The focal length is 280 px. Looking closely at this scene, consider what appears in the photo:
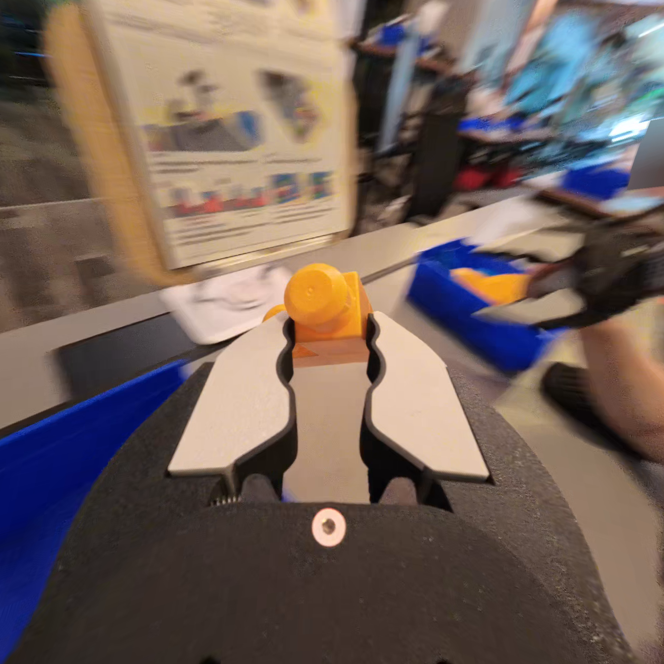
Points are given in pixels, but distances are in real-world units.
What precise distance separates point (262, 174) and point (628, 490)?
660 millimetres

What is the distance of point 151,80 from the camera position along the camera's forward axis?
25.6 centimetres

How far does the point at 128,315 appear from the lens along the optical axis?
0.44 m

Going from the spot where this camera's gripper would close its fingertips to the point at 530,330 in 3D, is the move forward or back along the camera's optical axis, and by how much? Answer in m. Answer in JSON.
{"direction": "forward", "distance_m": 0.308}

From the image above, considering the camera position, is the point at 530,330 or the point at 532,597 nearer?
the point at 532,597

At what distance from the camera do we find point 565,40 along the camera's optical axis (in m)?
4.41

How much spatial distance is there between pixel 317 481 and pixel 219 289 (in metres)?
0.37

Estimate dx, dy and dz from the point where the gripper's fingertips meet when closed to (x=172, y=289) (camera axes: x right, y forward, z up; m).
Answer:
(-0.284, 0.351, 0.068)

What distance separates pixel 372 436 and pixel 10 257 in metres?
2.31

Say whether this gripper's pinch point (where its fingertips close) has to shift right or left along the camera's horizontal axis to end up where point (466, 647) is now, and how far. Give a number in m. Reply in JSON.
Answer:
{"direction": "right", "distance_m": 0.019}

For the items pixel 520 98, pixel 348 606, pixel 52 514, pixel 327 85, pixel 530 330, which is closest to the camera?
pixel 348 606

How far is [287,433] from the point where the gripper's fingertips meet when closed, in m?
0.08

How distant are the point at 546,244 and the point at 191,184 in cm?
38.2

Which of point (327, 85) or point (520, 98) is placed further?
point (520, 98)

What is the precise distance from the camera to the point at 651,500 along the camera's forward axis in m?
0.39

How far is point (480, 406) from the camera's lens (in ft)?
0.26

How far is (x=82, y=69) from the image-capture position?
0.23 meters

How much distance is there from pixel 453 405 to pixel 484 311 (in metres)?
0.26

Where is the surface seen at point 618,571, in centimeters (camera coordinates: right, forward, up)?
(32.6, 31.7, -27.3)

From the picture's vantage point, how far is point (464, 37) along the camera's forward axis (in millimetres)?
4898

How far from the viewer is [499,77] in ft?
15.38

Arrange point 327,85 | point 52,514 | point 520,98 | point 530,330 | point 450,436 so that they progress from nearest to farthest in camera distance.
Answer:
point 450,436 → point 52,514 → point 327,85 → point 530,330 → point 520,98

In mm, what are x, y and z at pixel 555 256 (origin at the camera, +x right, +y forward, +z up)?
(229, 286, 78)

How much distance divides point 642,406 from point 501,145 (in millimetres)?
5095

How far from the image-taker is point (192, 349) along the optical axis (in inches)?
16.43

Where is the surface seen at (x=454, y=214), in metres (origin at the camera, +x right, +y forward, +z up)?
(1.483, 3.369, 1.420)

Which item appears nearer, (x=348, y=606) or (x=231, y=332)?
(x=348, y=606)
